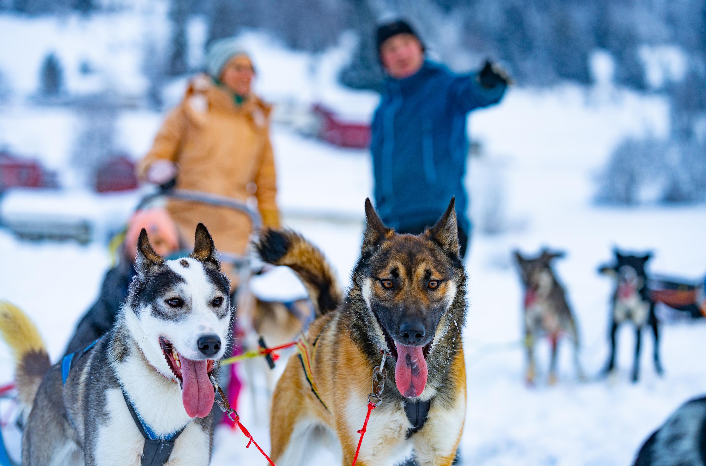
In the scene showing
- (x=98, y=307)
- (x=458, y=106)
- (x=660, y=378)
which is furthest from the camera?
(x=660, y=378)

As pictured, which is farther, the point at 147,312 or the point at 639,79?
the point at 639,79

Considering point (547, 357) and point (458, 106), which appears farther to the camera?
point (547, 357)

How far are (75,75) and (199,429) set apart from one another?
66.5 ft

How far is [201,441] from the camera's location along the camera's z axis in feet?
4.61

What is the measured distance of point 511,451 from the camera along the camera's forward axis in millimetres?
2781

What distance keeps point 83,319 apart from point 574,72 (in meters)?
28.4

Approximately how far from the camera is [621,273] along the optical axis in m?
4.72

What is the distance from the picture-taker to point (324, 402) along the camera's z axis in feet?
5.60

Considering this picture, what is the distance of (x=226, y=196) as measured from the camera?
2.85 metres

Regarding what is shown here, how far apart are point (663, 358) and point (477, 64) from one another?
22849 millimetres

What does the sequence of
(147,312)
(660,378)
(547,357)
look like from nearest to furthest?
1. (147,312)
2. (660,378)
3. (547,357)

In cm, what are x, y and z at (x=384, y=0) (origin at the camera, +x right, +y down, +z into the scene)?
(185, -1365, 2664)

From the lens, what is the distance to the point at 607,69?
25.0 metres

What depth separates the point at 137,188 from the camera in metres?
13.9

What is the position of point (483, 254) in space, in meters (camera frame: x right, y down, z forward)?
(3.20, 0.52, 11.19)

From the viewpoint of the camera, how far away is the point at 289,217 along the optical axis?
13.2 meters

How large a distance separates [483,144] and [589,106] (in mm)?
8025

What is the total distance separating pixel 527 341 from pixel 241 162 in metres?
3.33

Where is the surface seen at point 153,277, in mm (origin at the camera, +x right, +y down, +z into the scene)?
(-594, 133, 1354)

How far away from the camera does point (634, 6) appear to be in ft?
79.9

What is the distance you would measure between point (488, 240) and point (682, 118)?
33.2ft

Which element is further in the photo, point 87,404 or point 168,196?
point 168,196
